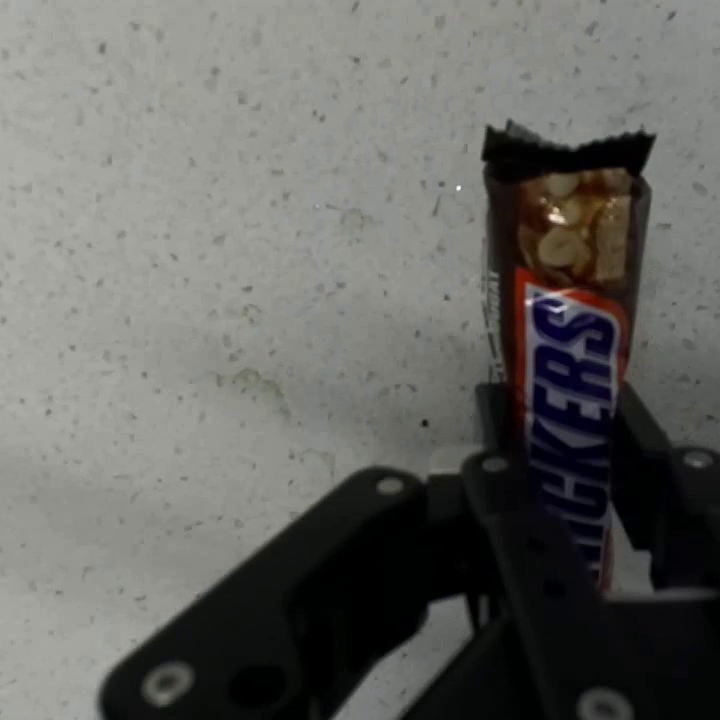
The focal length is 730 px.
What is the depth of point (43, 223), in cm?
21.8
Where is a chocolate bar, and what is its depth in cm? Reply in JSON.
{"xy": [569, 193], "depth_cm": 14.1}
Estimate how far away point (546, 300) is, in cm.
14.9
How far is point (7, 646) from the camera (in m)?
0.273
